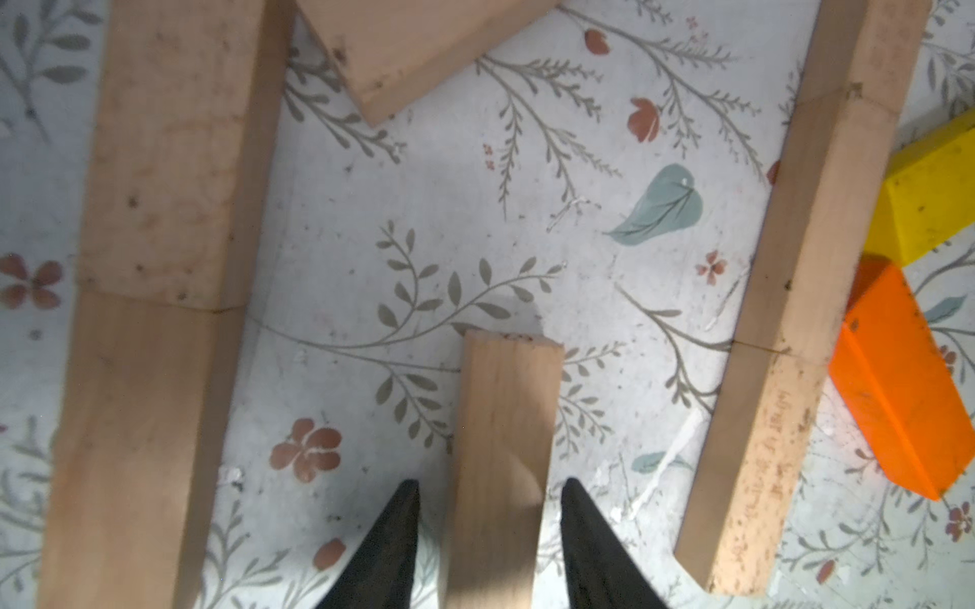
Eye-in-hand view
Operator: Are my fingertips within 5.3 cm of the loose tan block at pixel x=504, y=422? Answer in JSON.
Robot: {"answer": true}
